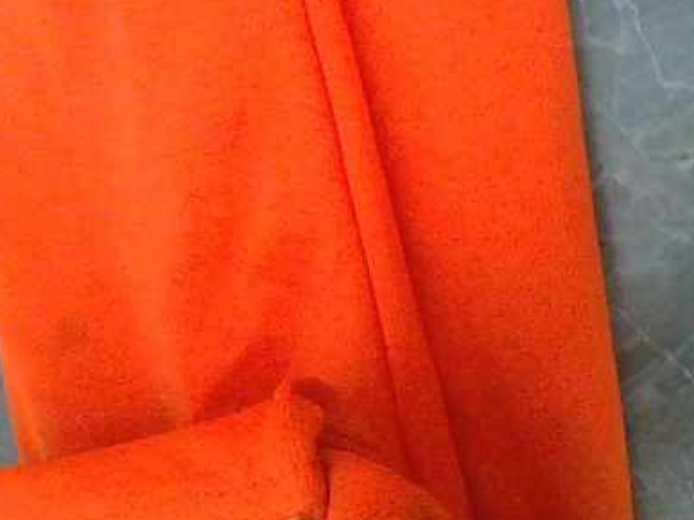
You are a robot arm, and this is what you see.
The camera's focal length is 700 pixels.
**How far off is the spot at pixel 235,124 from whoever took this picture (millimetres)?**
About 163 millimetres from the camera.

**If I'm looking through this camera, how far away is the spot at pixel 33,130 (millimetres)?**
199 millimetres from the camera.

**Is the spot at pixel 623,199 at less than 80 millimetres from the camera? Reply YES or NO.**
NO

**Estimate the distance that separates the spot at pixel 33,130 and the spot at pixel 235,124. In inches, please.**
I get 2.9 inches.

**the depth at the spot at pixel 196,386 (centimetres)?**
The depth is 17.1 centimetres.

